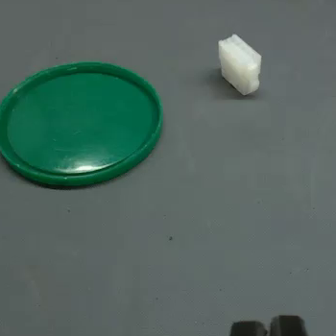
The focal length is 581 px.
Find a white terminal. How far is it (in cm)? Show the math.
Location: (240, 65)
Endpoints: (218, 44), (259, 83)
Size in pixels = √((259 - 218)² + (83 - 44)²) = 57 px
Real size ≈ 3.3 cm
Depth = focal length × real size / size in pixels = 581 × 3.3 / 57 = 33.6 cm
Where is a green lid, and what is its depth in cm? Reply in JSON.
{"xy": [78, 122], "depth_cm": 31.8}
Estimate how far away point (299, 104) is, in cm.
33.7
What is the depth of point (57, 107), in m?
0.325
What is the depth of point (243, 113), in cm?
33.1
